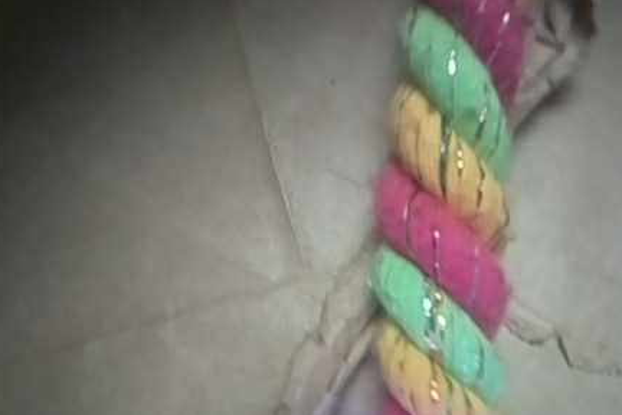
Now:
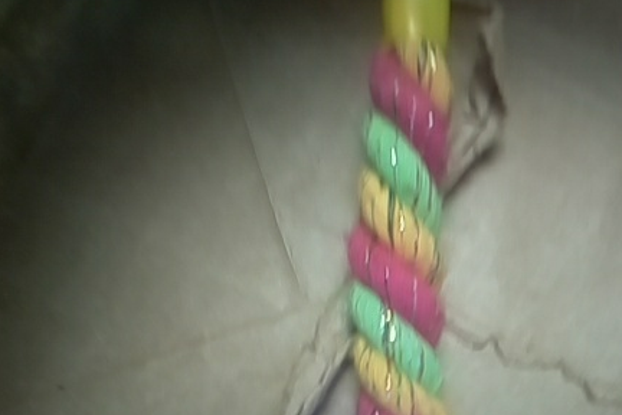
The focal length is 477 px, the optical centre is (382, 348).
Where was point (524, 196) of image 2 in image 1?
[603, 149]
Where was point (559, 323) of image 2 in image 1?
out of view
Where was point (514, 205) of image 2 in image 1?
[590, 159]
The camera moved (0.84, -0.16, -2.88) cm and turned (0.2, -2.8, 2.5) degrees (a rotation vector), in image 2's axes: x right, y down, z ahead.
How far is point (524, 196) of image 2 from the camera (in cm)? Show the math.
Match in image 1: (603, 149)
Lens distortion: too large to triangulate
Depth by eye: about 10.8 cm
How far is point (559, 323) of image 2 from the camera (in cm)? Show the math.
Match in image 1: out of view, so can't triangulate
Depth by eye: about 10.8 cm
